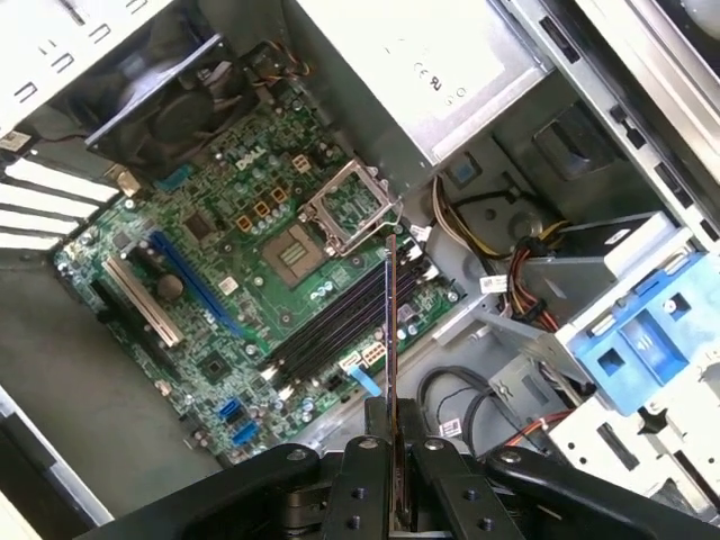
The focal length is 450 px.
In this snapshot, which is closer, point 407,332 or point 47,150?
point 47,150

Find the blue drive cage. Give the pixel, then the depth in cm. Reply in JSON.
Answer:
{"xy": [642, 350], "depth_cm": 22.3}

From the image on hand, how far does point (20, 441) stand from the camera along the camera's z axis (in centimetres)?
21.2

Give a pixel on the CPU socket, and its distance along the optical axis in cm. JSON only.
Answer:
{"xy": [348, 203], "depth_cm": 36.7}

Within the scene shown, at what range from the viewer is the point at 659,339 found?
22.5 cm

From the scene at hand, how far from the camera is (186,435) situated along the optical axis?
0.36 m

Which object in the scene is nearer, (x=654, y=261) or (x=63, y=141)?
(x=654, y=261)

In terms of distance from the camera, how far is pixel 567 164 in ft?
0.76

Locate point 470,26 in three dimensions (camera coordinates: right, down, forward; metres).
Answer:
(0.056, -0.127, 0.225)

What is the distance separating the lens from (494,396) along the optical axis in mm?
359

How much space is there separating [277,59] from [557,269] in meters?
0.24

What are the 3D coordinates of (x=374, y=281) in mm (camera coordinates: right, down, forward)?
(11, 5, 363)

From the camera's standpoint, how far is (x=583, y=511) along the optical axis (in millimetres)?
89

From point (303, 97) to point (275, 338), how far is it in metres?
0.20

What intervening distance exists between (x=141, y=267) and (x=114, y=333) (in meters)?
0.06

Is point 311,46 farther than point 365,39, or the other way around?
point 311,46

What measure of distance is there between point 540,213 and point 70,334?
1.265 ft

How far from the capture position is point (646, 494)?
0.23m

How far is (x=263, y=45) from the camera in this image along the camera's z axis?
29.9 centimetres
